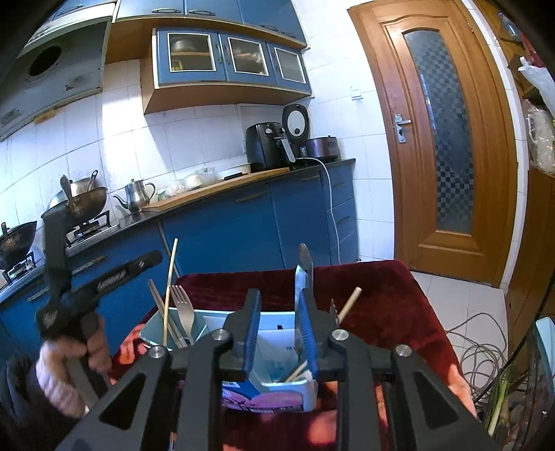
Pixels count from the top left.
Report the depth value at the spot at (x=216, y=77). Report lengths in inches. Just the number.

31.0

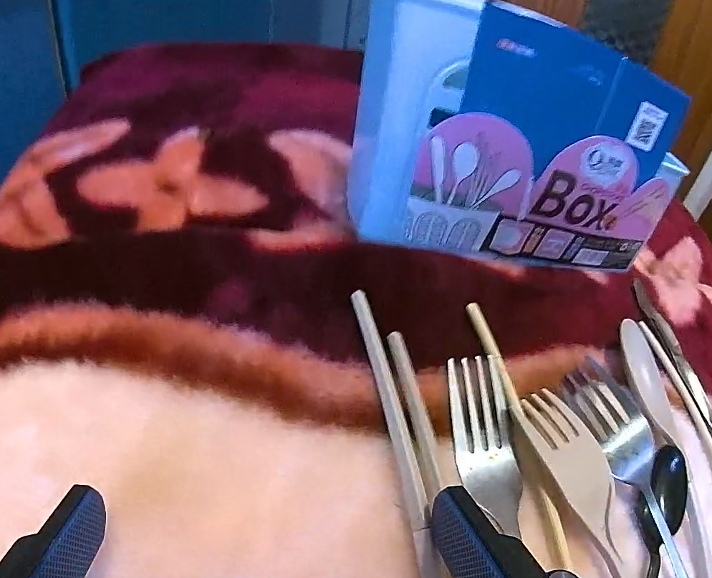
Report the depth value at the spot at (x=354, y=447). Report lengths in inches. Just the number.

5.2

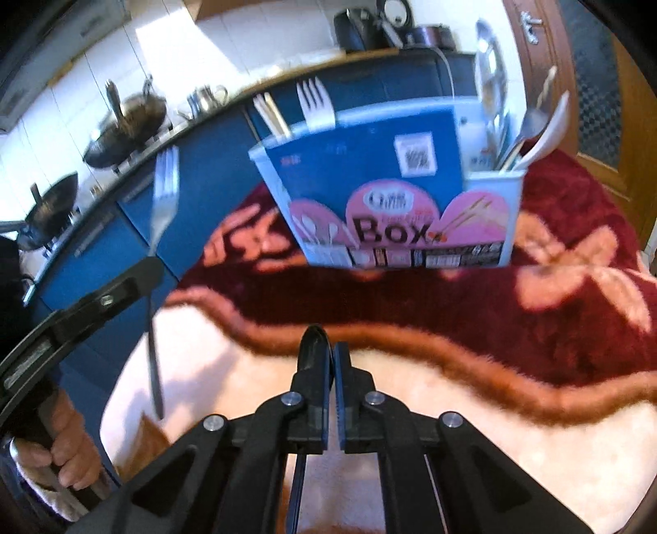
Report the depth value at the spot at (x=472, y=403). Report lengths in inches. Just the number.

4.3

